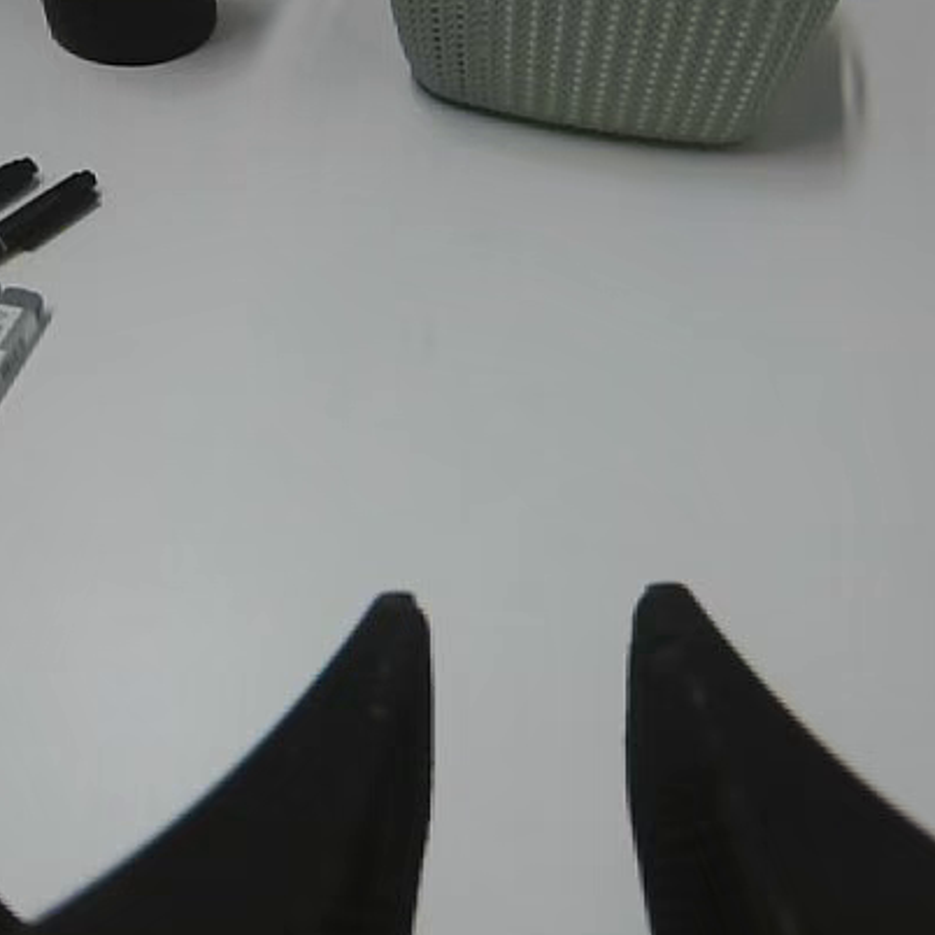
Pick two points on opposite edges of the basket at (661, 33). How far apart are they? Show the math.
True span ≈ 17.1 cm
Opposite edges: (401, 36), (815, 36)
Apparent span = 815 − 401 = 414 px
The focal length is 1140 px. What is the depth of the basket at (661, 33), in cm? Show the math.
Depth = focal length × true span / apparent span = 1140 × 17.1 / 414 = 47.1 cm
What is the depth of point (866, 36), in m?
0.570
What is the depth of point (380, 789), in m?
0.084
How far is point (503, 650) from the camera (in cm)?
35.0
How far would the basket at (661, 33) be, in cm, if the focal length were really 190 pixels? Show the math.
Depth = focal length × true span / apparent span = 190 × 17.1 / 414 = 7.8 cm
